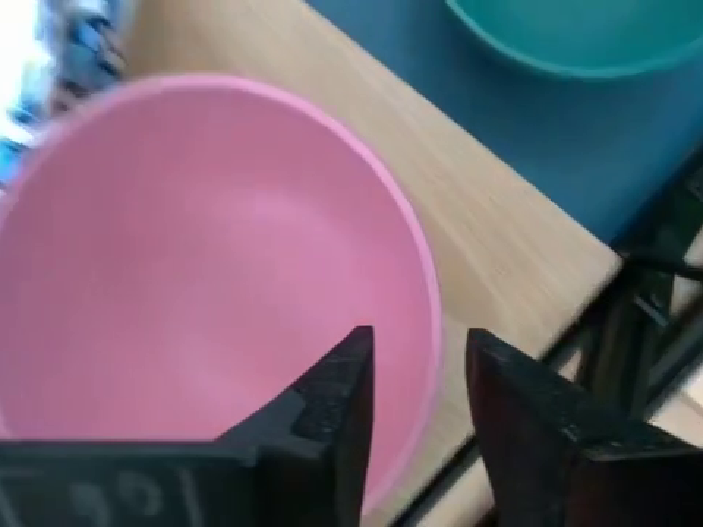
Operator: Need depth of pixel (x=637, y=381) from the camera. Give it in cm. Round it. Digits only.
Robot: 19
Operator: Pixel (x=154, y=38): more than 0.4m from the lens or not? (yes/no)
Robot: no
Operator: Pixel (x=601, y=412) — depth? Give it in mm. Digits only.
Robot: 63
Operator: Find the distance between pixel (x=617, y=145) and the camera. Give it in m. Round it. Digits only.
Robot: 0.25
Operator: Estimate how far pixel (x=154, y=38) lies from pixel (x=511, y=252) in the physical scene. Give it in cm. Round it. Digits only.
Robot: 20
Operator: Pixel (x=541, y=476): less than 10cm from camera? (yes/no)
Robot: yes
